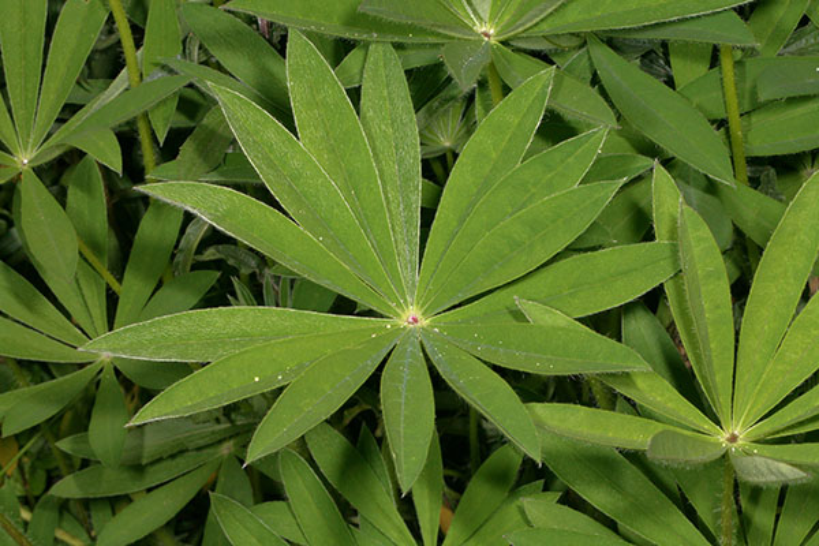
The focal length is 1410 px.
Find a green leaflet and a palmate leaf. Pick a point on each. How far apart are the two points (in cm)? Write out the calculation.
Green leaflet: pixel (219, 332), depth ≈ 31.8 cm
Palmate leaf: pixel (385, 262), depth ≈ 34.4 cm
Gap across the image ≈ 4.0 cm
Depth gap = 34.4 - 31.8 = 2.6 cm
Distance = sqrt(gap across the image^2 + depth gap^2) = sqrt(4.0^2 + 2.6^2) = 4.8 cm
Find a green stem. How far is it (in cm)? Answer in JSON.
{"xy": [733, 113], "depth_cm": 38.4}
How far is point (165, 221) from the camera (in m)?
0.42
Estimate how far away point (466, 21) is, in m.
0.36
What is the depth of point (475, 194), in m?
0.34
